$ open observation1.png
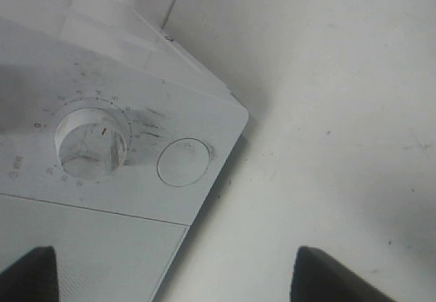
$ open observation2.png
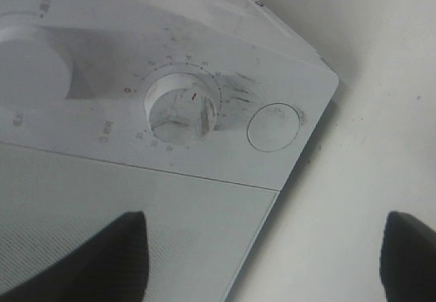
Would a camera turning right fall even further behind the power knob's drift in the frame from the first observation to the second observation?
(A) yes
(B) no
B
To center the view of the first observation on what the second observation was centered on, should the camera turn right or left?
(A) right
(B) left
B
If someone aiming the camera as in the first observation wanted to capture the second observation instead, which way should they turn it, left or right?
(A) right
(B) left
B
